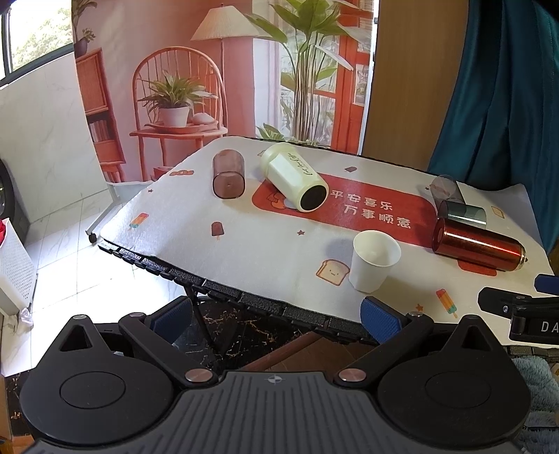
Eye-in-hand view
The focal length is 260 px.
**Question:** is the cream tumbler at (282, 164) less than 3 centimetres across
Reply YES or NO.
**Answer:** NO

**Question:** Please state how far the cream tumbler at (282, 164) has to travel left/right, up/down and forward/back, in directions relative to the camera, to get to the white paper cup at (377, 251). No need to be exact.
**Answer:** right: 13 centimetres, down: 15 centimetres, back: 12 centimetres

